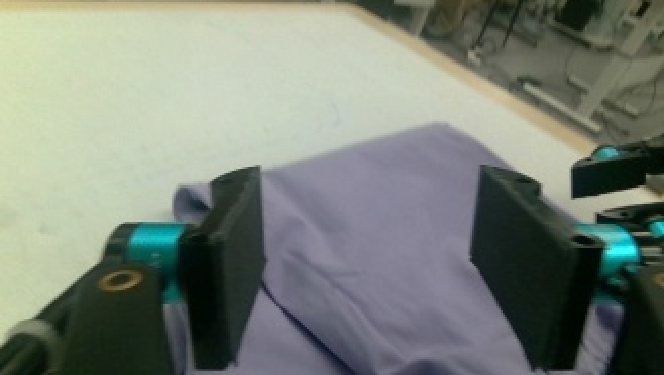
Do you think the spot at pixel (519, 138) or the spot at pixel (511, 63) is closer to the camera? The spot at pixel (519, 138)
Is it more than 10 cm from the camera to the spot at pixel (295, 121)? Yes
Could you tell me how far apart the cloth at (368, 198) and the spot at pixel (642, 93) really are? 362.5 cm
